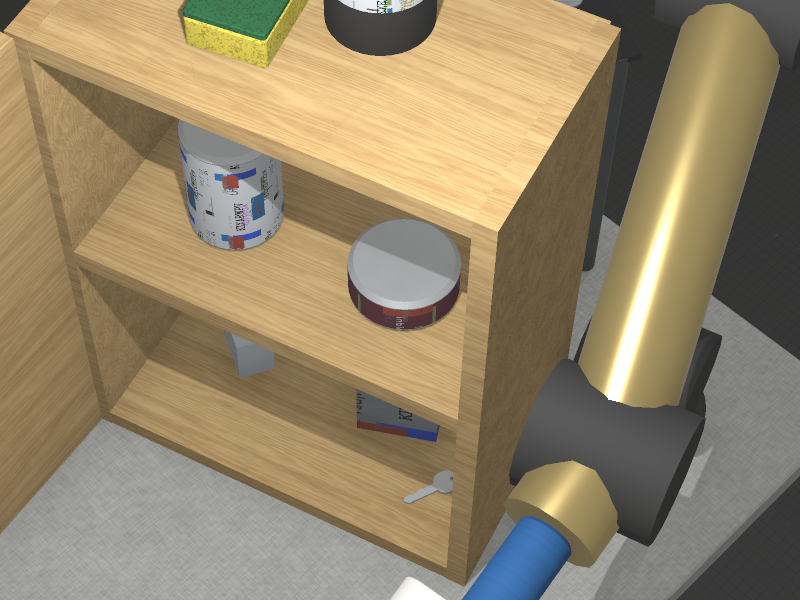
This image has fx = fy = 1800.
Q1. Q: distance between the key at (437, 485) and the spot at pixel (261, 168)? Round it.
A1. In the real scene, the key at (437, 485) and the spot at pixel (261, 168) are separated by 0.4 metres, point to point.

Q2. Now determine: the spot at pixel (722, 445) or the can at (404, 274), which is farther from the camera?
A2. Of the spot at pixel (722, 445) and the can at (404, 274), the one farther from the camera is the spot at pixel (722, 445).

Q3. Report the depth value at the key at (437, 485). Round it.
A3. The key at (437, 485) appears at a camera distance of 1.5 metres.

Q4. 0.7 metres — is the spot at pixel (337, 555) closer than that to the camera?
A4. no

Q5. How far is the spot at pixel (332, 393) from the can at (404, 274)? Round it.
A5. The 3D distance between the spot at pixel (332, 393) and the can at (404, 274) comes to 0.3 metres.

